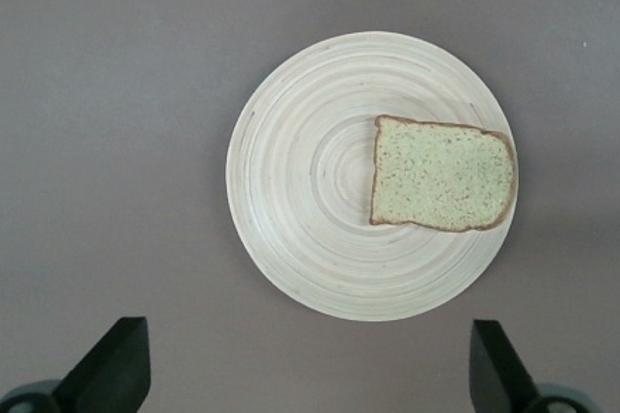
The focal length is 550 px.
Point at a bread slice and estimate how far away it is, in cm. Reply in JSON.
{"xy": [444, 175], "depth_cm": 56.6}
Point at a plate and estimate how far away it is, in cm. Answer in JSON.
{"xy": [300, 154], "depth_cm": 59.7}
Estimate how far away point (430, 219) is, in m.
0.572
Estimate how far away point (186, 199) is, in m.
0.617
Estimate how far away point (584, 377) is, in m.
0.613
